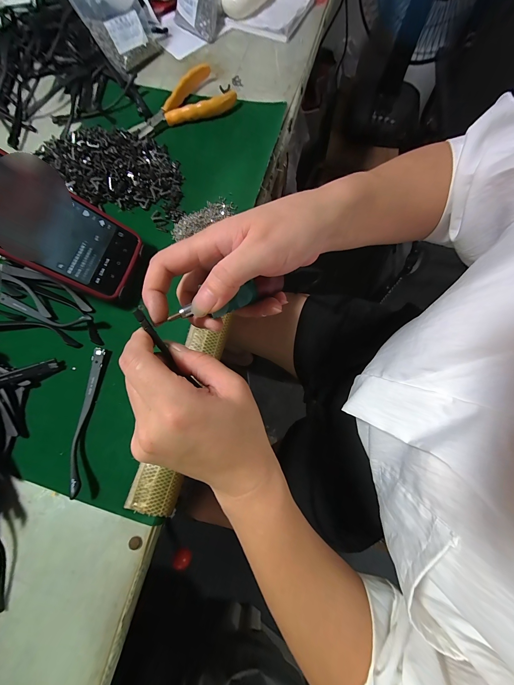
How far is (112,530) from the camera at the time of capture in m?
0.225

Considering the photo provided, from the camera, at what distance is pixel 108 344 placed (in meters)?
0.270

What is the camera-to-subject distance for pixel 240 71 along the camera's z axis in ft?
1.237

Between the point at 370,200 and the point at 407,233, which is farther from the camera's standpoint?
the point at 407,233

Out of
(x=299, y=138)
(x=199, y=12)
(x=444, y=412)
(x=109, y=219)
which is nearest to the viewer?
(x=444, y=412)

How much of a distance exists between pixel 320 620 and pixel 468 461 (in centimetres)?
15.7

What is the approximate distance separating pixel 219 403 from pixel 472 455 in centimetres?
14.8

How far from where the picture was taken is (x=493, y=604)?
0.441 feet

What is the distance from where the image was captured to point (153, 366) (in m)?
0.148

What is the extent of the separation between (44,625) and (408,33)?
3.570ft

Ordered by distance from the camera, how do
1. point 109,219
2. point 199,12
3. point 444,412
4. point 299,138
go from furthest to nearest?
1. point 299,138
2. point 199,12
3. point 109,219
4. point 444,412

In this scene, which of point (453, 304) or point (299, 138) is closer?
point (453, 304)

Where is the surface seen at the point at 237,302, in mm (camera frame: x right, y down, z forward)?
(-14, -29, 189)

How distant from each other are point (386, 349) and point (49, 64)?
619mm

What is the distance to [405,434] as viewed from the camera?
0.204m

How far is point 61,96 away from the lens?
37.7 cm

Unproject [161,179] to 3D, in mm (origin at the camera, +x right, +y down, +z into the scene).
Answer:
(-116, -199, 318)

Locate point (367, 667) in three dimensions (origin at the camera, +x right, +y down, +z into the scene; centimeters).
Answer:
(7.6, 22.3, 17.8)

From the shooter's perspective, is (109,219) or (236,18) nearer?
(109,219)

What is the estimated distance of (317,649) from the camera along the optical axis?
0.617 feet

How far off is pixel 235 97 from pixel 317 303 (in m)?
0.303

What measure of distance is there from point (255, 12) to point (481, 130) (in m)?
0.417

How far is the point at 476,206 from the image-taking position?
8.93 inches
